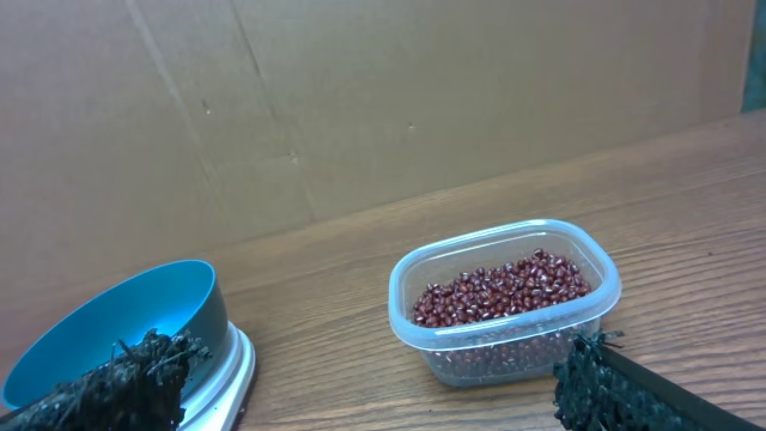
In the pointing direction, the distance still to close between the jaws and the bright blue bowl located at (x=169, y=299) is 25.9 cm.
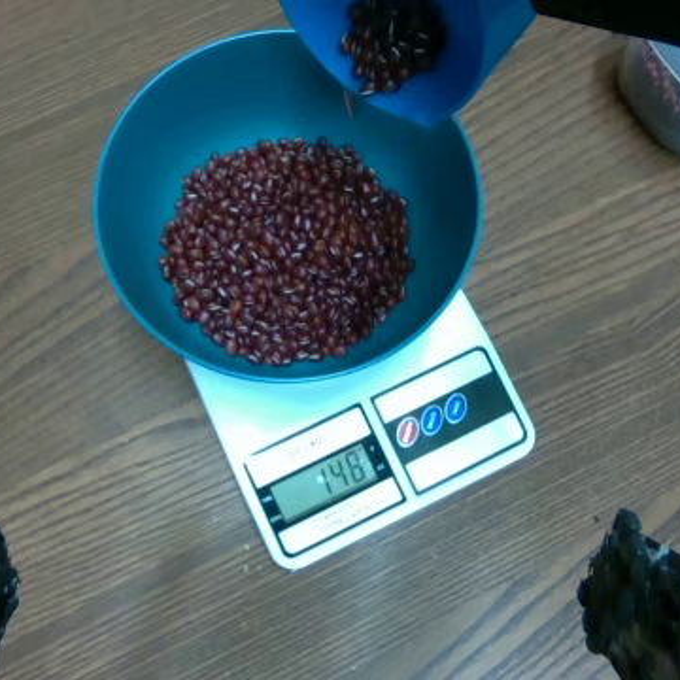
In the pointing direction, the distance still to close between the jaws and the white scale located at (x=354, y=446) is 19.3 cm.
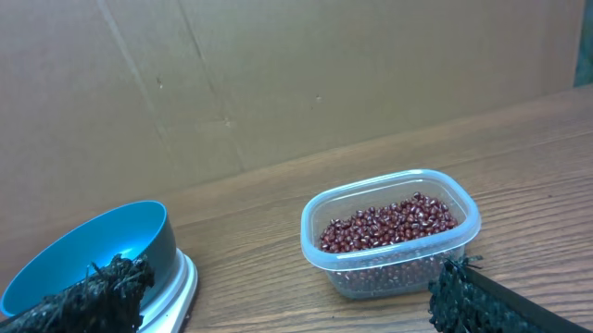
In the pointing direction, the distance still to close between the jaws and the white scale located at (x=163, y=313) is 15.0 cm.
